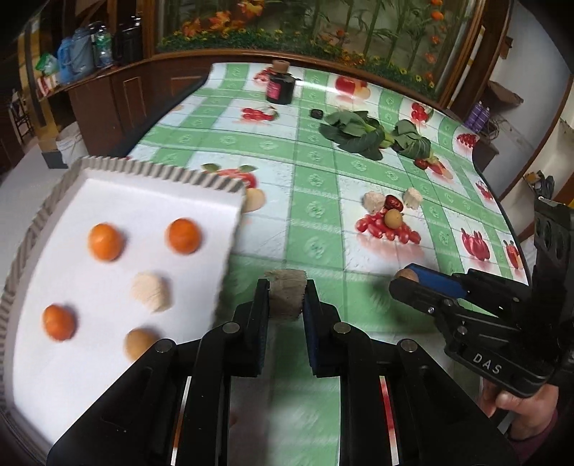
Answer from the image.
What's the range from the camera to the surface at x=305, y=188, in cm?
25.8 centimeters
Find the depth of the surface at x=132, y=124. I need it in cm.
102.6 centimeters
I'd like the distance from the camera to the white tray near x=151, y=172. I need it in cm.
19.2 centimeters
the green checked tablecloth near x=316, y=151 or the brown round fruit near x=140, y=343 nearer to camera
The brown round fruit
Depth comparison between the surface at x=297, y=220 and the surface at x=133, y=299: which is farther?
The surface at x=297, y=220
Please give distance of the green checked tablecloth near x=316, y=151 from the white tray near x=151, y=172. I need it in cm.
22.5 centimeters
